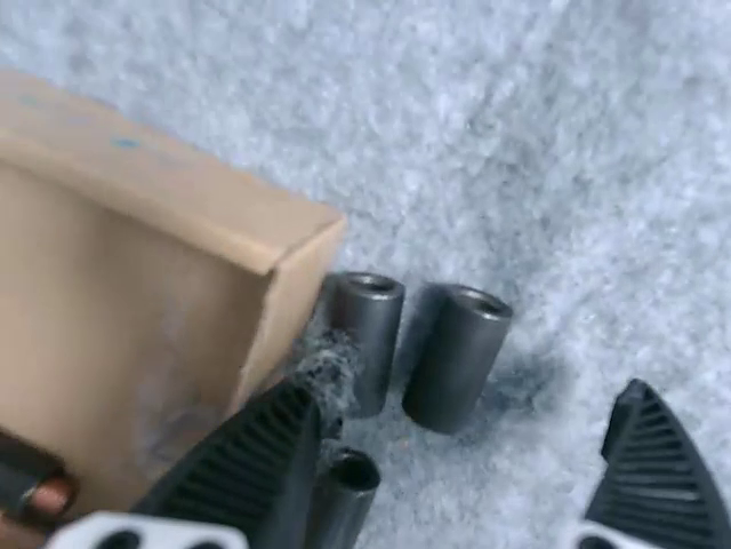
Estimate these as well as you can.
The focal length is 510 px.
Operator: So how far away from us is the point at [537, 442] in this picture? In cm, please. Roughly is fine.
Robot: 15 cm
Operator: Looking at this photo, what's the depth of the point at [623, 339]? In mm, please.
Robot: 138 mm
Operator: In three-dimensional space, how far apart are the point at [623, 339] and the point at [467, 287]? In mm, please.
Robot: 43 mm
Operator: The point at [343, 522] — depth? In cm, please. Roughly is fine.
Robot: 14 cm
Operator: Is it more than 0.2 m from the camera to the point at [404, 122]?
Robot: no
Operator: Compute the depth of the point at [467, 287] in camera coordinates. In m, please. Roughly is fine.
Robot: 0.14 m
